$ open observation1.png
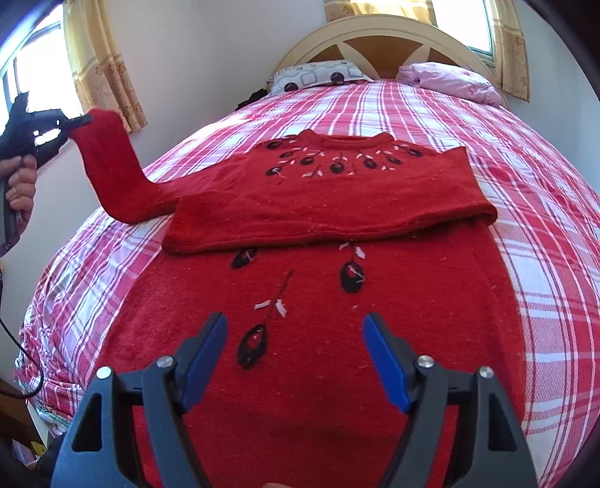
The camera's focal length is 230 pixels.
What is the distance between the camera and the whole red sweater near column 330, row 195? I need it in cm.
23.7 centimetres
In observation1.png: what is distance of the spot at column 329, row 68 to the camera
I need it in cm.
97.1 centimetres
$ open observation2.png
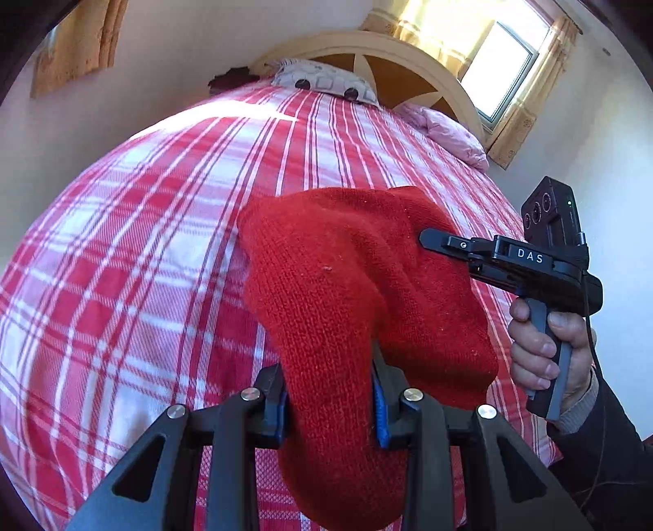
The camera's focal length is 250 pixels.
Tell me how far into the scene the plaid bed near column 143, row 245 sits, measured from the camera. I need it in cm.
18.6 centimetres
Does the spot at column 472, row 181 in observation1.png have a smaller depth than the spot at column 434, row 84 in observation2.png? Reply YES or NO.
YES
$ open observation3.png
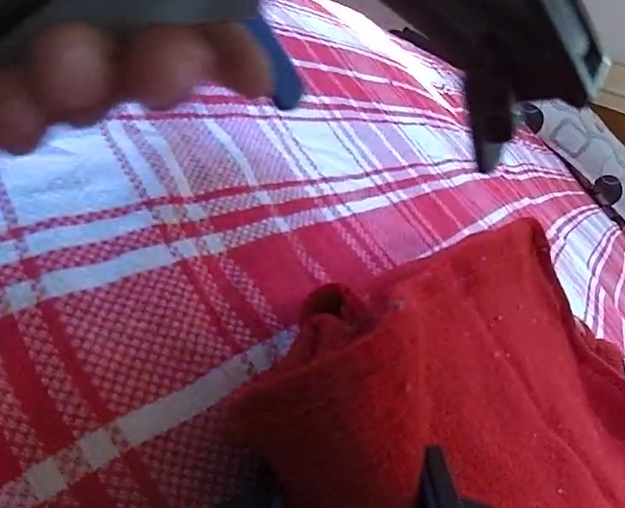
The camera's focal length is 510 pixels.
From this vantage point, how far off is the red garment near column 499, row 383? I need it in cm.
17.4 centimetres
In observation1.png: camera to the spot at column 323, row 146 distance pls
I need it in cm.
34.9 centimetres
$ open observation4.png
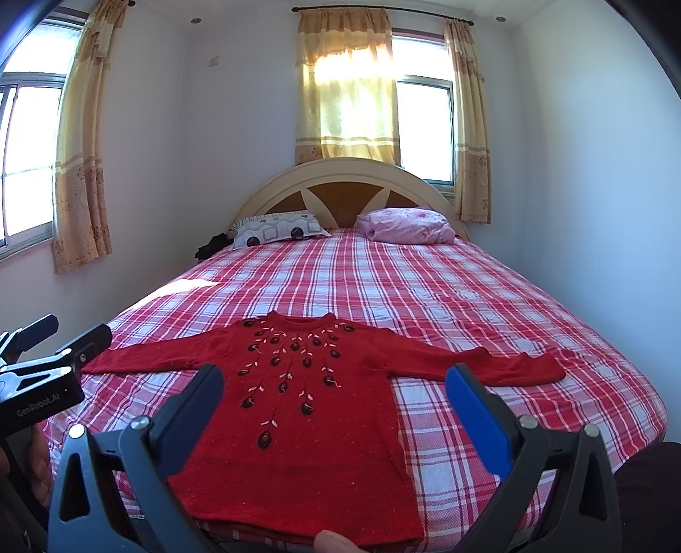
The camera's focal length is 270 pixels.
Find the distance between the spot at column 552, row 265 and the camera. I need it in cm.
156.3 centimetres
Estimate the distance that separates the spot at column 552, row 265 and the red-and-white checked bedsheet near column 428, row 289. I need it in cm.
152.8 centimetres
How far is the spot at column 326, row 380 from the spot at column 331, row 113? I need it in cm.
192.0 centimetres
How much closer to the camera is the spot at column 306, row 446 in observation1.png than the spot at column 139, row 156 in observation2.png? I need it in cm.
16.9 centimetres
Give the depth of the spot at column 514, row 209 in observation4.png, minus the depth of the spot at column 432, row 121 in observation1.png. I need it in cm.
145.0 centimetres
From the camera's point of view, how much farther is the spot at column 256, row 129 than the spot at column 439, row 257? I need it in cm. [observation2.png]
23.9 centimetres
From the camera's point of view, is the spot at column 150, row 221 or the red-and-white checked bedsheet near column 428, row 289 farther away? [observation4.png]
the spot at column 150, row 221
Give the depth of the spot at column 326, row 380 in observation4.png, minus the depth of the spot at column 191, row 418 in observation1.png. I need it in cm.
33.2 centimetres
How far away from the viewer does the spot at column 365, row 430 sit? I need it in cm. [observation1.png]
9.4 centimetres
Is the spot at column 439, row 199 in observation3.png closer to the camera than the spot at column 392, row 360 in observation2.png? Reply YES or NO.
NO
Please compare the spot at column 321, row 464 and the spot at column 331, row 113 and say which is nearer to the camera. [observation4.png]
the spot at column 321, row 464
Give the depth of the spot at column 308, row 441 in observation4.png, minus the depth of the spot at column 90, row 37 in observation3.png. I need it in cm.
23.3 centimetres
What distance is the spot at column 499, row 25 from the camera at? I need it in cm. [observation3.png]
11.4 centimetres
